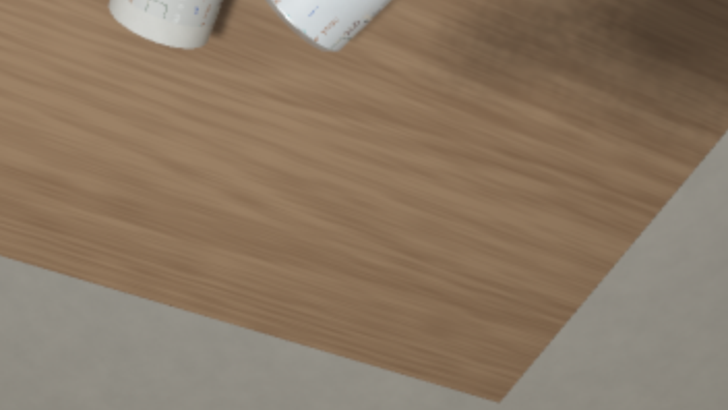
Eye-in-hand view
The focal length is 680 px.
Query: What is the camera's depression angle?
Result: approx. 56 deg
